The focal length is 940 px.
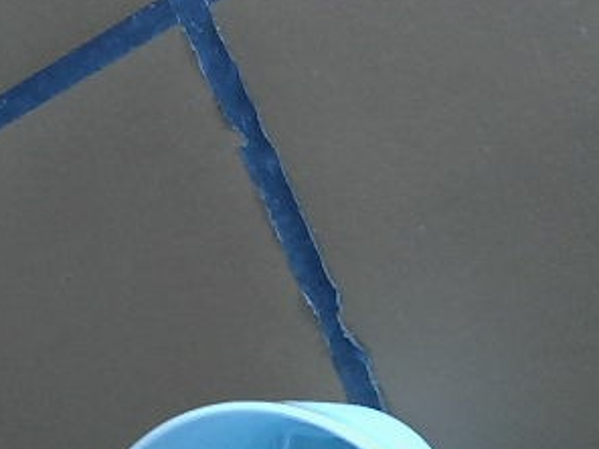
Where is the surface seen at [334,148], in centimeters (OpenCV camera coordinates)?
(1.0, -2.1, 25.9)

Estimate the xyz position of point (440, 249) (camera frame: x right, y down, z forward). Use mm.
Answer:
(37, 7, 250)

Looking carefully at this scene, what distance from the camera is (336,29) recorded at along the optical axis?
0.26 meters

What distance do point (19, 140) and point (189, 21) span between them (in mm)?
65

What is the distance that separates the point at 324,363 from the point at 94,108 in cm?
10.2

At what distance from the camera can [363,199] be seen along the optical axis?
0.26 metres

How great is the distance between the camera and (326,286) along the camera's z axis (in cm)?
25.7

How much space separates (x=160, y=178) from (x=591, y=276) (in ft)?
0.39

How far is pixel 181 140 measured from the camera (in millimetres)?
270

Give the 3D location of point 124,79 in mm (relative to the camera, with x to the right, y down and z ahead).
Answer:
(-52, -43, 276)

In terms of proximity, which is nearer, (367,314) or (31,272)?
(367,314)

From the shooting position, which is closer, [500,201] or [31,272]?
[500,201]

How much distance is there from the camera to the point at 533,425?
0.24 meters

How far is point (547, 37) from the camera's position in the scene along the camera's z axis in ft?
0.81

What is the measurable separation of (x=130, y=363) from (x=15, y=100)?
90mm

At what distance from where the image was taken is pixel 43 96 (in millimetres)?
283

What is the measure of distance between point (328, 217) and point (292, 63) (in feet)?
0.15

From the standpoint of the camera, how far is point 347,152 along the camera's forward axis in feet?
0.85

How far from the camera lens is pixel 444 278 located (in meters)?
0.25

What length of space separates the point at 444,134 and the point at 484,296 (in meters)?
0.04

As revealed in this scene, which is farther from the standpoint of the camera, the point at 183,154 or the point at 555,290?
the point at 183,154
